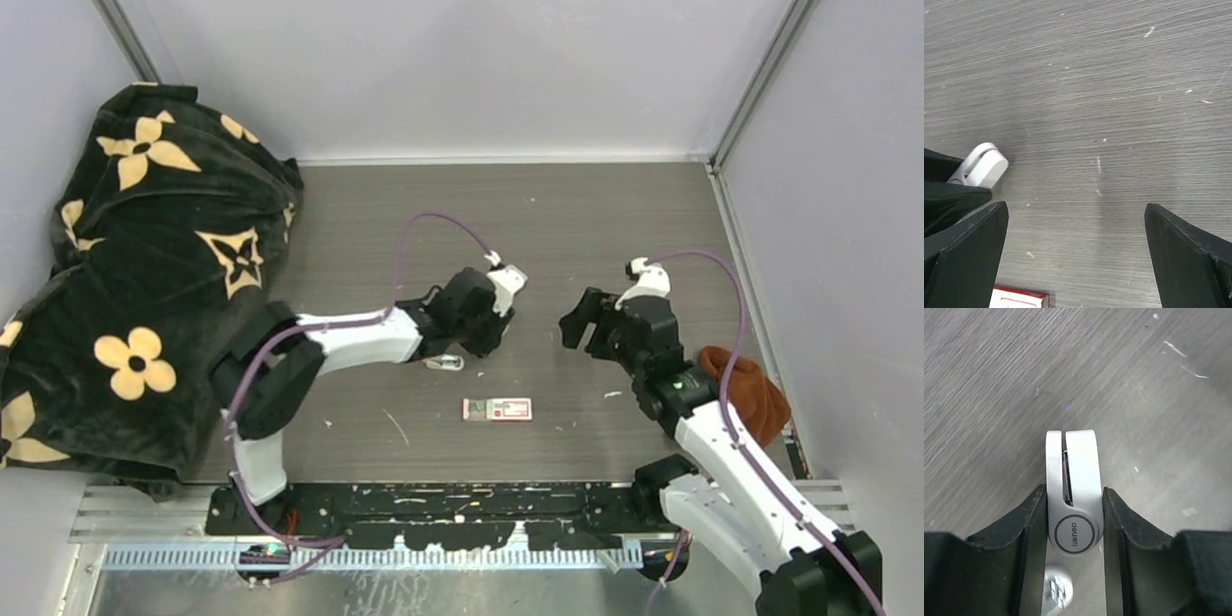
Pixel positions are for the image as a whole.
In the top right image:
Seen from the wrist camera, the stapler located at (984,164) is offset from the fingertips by 0.088 meters to the left.
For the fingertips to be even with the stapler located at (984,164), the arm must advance 0.102 meters.
